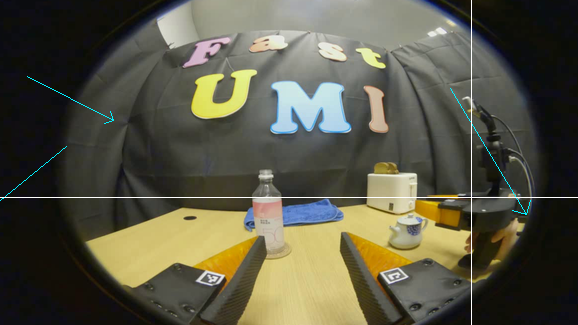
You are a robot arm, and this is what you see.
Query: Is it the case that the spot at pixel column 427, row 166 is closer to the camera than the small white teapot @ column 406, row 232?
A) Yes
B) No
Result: B)
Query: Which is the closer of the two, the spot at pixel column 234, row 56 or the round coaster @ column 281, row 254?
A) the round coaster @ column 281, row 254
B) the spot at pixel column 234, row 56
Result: A)
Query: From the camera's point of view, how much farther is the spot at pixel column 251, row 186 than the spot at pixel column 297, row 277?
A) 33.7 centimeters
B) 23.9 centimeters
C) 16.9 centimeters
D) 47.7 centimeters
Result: D)
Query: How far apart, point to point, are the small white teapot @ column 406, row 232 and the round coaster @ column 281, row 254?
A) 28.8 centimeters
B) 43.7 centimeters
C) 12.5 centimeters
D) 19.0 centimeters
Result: A)
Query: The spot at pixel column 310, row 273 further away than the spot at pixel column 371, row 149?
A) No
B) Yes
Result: A)
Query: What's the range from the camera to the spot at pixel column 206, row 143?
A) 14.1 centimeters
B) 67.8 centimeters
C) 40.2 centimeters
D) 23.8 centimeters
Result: B)
